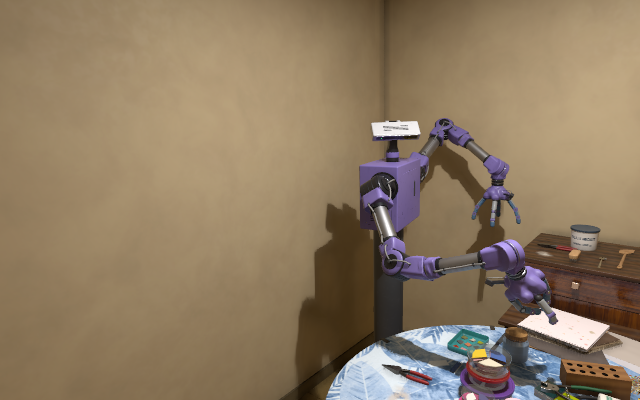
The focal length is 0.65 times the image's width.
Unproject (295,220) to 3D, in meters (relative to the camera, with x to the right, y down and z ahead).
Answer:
(-0.134, 0.112, 2.310)

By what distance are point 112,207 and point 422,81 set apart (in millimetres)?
1935

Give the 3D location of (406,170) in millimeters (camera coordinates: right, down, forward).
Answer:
(398, -136, 1936)

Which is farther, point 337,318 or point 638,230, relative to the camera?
point 337,318

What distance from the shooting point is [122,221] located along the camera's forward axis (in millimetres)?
1589

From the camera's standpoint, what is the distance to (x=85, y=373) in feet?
5.078

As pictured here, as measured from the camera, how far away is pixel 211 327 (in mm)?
1959

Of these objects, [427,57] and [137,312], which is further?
[427,57]

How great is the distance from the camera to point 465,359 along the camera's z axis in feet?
5.022

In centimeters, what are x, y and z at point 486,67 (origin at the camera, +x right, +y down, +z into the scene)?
(93.8, -74.6, 237.2)

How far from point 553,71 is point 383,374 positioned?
1.746 m

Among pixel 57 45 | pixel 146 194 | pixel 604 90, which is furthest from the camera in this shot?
pixel 604 90

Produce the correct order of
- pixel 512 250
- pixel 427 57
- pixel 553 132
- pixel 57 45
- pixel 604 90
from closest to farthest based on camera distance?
1. pixel 512 250
2. pixel 57 45
3. pixel 604 90
4. pixel 553 132
5. pixel 427 57

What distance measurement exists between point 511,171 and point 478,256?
4.112 ft

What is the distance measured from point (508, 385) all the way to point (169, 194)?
1.402 meters

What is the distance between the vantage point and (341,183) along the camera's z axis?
2.586 metres

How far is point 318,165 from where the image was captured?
2.404 meters

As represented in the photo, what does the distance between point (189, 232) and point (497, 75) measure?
183.6 centimetres

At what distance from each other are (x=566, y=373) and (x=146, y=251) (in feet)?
5.078

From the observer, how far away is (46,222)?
1397 millimetres

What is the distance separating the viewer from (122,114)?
1.545 metres

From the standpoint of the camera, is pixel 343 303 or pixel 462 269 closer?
pixel 462 269

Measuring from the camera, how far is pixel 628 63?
195.7cm
